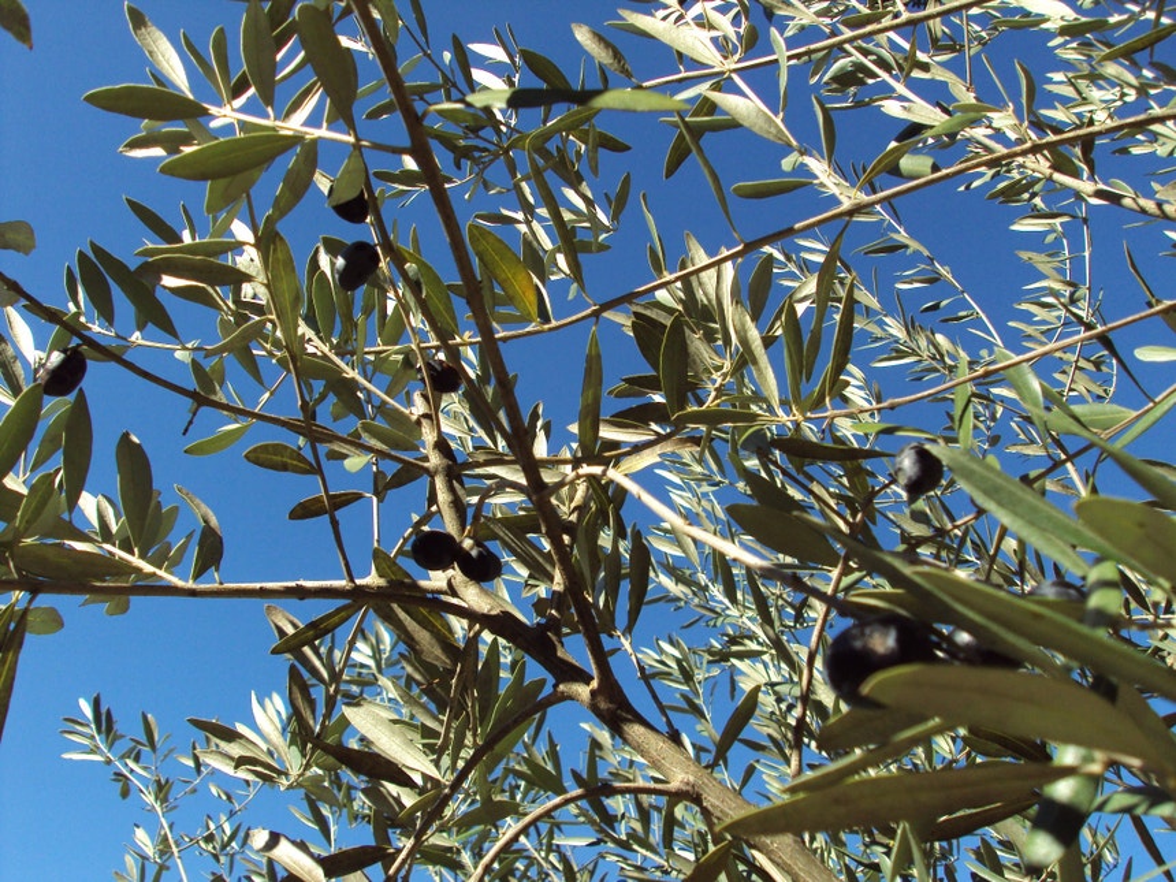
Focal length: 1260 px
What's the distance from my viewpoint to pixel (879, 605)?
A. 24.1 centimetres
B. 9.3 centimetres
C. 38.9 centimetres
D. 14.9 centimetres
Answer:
A
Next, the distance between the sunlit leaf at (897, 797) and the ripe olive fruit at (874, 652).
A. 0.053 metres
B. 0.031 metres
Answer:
B
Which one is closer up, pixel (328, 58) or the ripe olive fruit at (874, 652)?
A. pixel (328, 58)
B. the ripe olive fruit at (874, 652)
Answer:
B
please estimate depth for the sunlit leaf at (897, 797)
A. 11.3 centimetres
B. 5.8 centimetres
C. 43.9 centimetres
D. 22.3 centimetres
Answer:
D
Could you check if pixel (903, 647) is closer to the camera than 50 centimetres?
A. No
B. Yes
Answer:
B
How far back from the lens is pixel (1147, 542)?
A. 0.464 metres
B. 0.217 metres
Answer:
B
